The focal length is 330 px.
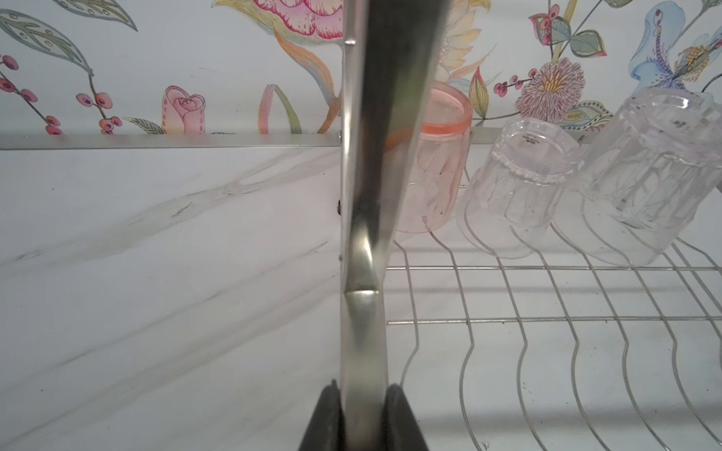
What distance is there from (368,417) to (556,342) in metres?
0.228

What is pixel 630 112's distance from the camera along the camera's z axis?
0.663 feet

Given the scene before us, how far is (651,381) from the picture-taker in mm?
242

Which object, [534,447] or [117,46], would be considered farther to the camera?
[117,46]

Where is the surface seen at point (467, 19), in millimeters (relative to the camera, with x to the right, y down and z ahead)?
(114, -206, 349)

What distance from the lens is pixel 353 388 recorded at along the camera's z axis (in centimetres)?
8.6

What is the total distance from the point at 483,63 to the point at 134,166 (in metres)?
0.394

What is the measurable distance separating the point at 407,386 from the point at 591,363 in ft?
0.456

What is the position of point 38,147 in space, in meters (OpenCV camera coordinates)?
(-0.355, -0.080, 0.364)

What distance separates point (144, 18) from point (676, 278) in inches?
21.15

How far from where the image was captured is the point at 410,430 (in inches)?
3.03

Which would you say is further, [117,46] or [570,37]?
[570,37]

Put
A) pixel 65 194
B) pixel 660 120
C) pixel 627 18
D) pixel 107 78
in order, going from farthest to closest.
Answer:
pixel 627 18 > pixel 107 78 > pixel 65 194 > pixel 660 120

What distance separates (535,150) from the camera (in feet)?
0.672

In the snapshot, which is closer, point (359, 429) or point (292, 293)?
point (359, 429)

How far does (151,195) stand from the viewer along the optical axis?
311 millimetres

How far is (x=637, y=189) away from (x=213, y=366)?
0.298 meters

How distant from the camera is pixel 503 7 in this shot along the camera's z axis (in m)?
0.346

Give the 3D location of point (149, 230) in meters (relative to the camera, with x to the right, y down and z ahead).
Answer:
(-0.184, 0.004, 0.288)

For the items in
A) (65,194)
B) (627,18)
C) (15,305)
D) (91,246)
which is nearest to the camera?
(15,305)

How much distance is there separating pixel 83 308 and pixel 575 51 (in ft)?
1.794

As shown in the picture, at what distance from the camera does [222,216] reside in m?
0.303

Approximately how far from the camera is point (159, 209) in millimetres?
302
